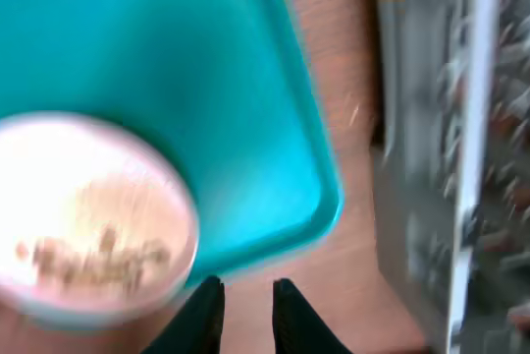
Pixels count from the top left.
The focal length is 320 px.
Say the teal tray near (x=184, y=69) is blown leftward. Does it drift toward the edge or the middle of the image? the edge
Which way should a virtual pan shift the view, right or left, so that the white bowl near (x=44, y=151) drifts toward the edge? right
